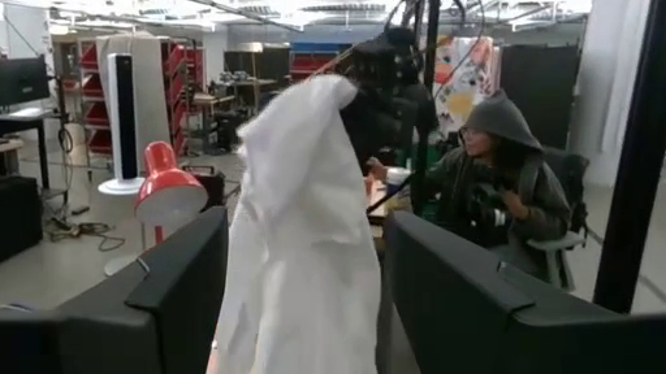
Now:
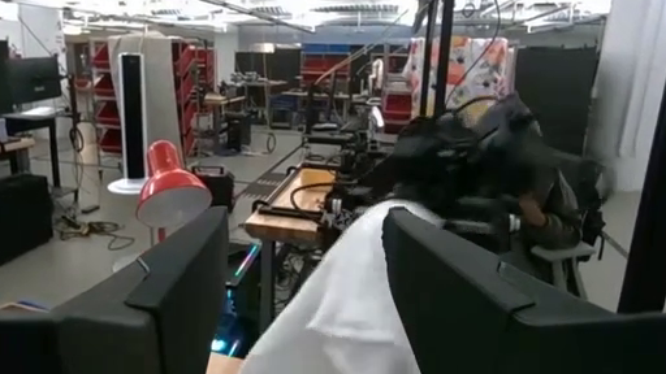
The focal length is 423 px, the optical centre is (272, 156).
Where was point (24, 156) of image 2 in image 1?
[12, 158]
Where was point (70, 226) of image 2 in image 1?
[60, 228]
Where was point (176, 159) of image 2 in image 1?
[172, 158]
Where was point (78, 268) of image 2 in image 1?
[69, 269]
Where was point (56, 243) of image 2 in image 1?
[46, 245]
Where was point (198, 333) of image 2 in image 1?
on the gripper
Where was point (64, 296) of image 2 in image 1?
[55, 298]
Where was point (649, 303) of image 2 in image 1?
[622, 290]
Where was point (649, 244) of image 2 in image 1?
[622, 235]
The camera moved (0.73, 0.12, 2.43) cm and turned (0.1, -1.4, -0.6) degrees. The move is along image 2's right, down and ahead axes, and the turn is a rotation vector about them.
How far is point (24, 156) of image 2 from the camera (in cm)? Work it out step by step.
Same point in image 1: (12, 158)
Lens distortion: small
Without the rotation = (12, 158) rotated by (-0.1, 1.4, 0.6) degrees = (26, 156)
Parallax in x = 26 - 24 = 2 px, too small to triangulate
Depth ~ 372.5 cm
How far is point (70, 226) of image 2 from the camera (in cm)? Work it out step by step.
Same point in image 1: (60, 228)
Lens distortion: small
Without the rotation = (60, 228) rotated by (-0.1, 1.4, 0.6) degrees = (72, 226)
Parallax in x = 72 - 70 = 2 px, too small to triangulate
Depth ~ 397.6 cm
